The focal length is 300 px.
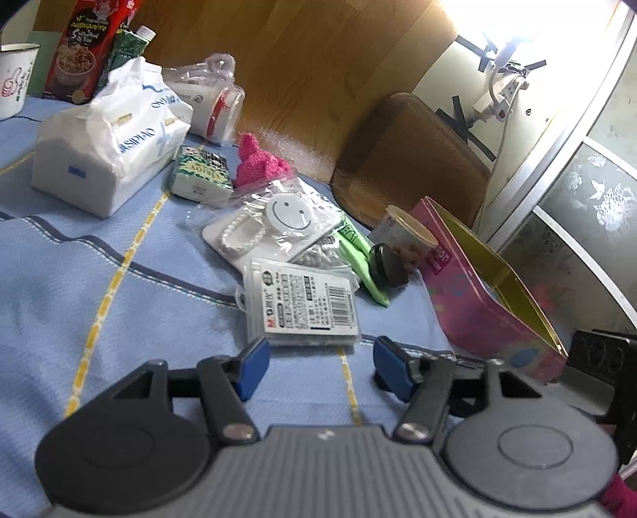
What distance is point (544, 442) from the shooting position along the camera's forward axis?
0.04m

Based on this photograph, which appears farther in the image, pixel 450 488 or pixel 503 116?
pixel 503 116

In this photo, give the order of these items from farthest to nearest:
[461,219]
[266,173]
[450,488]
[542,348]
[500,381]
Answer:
[461,219] > [542,348] > [266,173] > [500,381] > [450,488]

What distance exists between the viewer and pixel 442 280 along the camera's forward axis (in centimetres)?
36.5

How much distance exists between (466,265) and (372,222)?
0.18m

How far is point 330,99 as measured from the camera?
472 millimetres

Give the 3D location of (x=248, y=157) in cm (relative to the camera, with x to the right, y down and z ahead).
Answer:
(-7.8, -11.6, 27.6)

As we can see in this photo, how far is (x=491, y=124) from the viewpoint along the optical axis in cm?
56.5

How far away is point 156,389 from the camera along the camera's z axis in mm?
74

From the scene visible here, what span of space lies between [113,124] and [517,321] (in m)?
0.43

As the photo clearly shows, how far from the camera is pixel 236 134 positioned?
441mm

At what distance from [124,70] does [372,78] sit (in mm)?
447

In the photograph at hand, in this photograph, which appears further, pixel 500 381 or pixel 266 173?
pixel 266 173

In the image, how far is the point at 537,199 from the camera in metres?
0.65

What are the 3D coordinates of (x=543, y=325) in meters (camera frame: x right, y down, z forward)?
(0.430, 0.103, 0.462)

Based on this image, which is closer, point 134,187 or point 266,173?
point 134,187

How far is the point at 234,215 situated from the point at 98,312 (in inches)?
5.12

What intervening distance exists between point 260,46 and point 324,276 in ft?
1.40

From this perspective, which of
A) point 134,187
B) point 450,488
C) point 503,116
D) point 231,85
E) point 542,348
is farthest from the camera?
point 503,116

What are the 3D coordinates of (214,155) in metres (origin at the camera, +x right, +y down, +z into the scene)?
(-0.117, -0.123, 0.278)

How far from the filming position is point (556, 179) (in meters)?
0.60

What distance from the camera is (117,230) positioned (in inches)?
6.28

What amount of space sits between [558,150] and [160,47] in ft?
3.17
